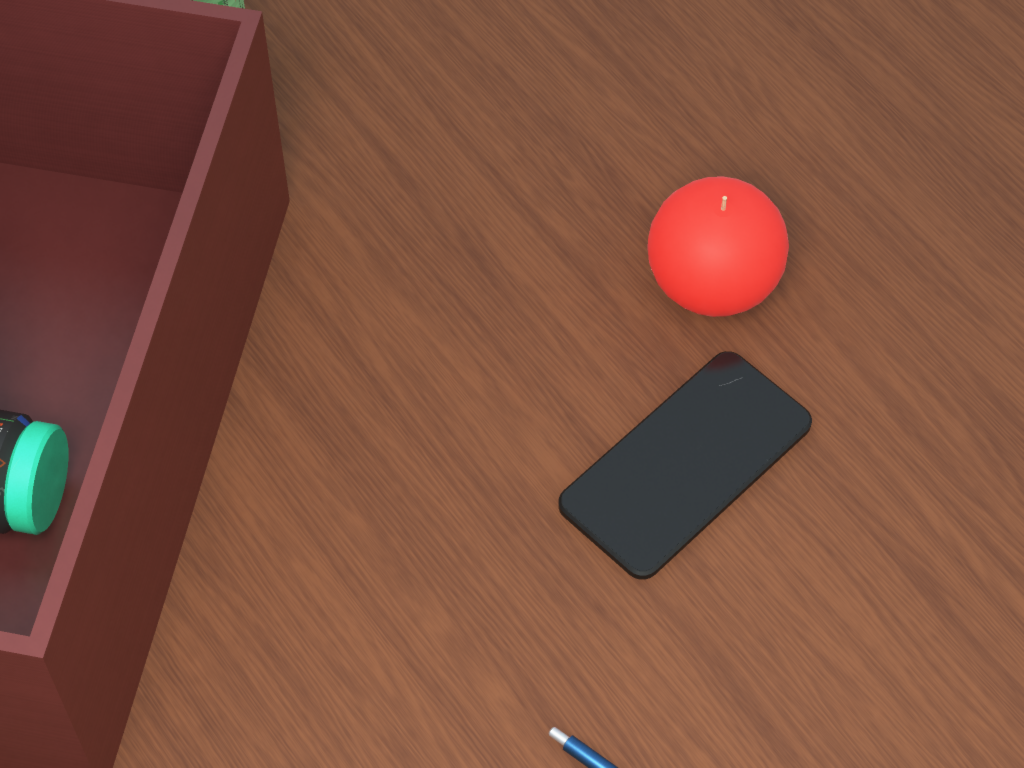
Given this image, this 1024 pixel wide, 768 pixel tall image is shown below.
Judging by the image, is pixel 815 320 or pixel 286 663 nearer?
pixel 286 663

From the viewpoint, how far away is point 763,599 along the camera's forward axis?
117.5 centimetres

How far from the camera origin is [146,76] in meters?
1.220

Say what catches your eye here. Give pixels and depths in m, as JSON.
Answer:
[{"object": "plug", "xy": [580, 750], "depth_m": 1.121}]

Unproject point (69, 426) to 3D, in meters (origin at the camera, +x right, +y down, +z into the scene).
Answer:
(-0.247, 0.024, 1.227)

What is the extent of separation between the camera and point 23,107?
1268 millimetres

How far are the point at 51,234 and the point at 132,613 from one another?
0.285 m

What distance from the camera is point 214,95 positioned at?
1.222m

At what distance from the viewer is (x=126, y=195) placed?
1309 millimetres

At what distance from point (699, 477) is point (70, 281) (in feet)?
1.255

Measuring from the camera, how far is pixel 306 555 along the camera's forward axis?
46.79 inches

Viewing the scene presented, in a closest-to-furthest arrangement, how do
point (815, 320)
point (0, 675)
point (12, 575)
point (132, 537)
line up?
point (0, 675)
point (132, 537)
point (12, 575)
point (815, 320)

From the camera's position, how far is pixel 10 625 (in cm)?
116.4

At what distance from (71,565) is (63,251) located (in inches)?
13.35

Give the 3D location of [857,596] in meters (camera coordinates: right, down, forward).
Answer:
(0.185, 0.113, 1.176)

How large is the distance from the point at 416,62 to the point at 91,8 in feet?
0.822

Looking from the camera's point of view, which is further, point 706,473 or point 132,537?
point 706,473

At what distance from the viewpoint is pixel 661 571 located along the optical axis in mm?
1183
